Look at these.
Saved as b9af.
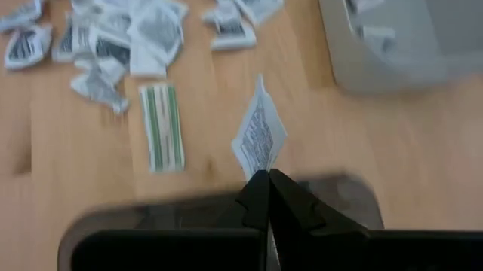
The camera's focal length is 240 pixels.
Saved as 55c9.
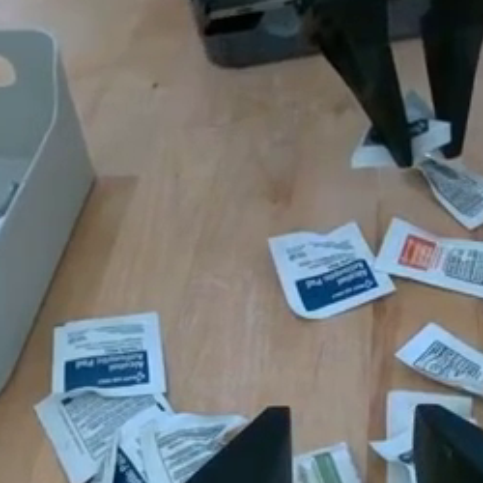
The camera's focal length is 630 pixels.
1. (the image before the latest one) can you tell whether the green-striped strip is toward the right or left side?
Left.
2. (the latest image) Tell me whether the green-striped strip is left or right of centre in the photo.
Right.
